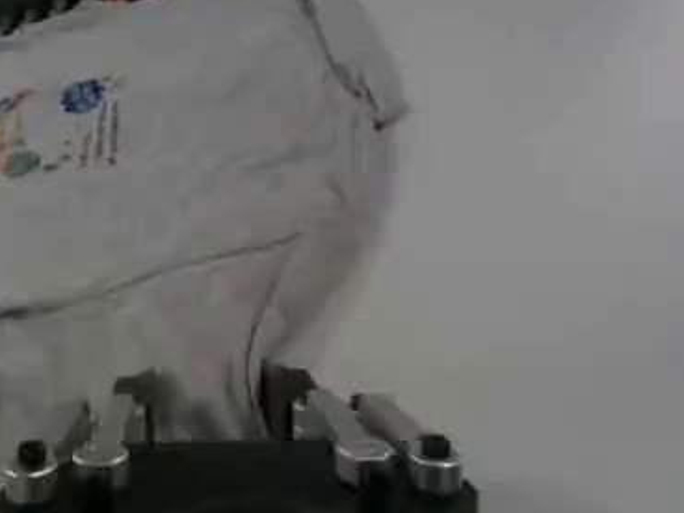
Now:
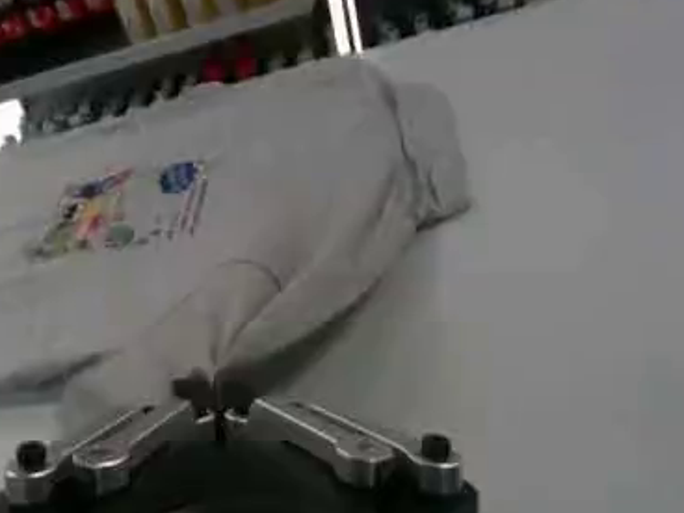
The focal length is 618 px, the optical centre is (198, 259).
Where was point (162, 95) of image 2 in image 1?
[57, 12]
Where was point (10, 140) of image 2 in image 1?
out of view
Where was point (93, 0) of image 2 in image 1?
out of view
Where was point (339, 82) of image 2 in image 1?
out of view
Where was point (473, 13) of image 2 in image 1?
out of view
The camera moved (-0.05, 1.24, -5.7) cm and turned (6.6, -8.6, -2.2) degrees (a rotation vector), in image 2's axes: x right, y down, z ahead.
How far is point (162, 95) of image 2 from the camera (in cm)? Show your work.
In image 1: (57, 12)
Lens distortion: small
With the camera's turn undone = (57, 12) rotated by (-6.6, 8.6, 2.2) degrees = (163, 92)
Disparity in y = 92 - 95 = -3 px, too small to triangulate
Depth ~ 155.0 cm
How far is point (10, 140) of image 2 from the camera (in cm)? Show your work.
In image 1: out of view, so can't triangulate
Depth ~ 164.9 cm
